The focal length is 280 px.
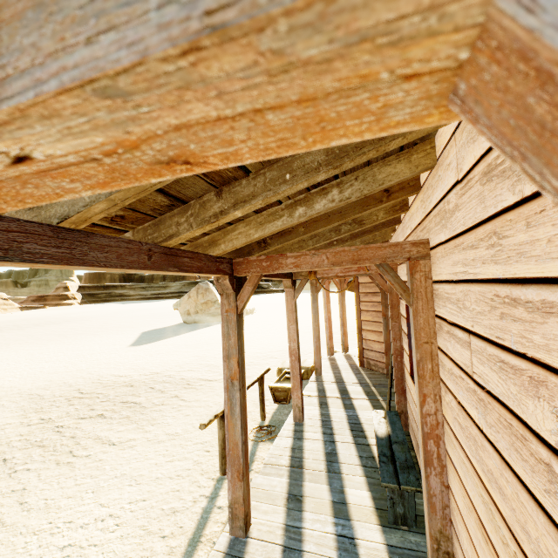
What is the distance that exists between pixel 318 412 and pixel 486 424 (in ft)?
14.5

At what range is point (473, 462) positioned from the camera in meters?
1.61

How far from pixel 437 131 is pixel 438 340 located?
1548mm

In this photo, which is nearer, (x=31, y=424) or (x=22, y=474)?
(x=22, y=474)

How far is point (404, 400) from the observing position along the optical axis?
4594 millimetres

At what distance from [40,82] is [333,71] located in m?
0.22

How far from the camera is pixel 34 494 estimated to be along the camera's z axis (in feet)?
13.8

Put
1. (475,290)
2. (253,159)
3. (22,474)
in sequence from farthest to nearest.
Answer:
(22,474)
(475,290)
(253,159)

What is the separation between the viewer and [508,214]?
1.05 metres

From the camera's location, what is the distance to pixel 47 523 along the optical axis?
12.0 feet

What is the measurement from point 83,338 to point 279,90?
81.8 ft

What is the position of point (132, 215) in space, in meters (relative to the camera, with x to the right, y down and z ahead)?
(-0.90, -0.39, 1.71)

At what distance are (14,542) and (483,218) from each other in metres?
5.80

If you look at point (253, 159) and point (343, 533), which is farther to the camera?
point (343, 533)

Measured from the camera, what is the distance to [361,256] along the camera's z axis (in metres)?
2.47

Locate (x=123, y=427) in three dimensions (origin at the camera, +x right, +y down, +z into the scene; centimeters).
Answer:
(-345, 329, 618)

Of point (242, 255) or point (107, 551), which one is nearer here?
point (242, 255)

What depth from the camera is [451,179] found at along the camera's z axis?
65.7 inches

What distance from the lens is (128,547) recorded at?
3.22 m

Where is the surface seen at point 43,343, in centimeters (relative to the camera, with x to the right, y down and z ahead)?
(-1627, 442, 1925)

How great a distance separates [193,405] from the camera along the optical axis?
7.14 m

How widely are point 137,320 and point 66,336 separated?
10.2m

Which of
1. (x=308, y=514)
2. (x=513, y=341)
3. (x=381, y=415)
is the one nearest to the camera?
(x=513, y=341)
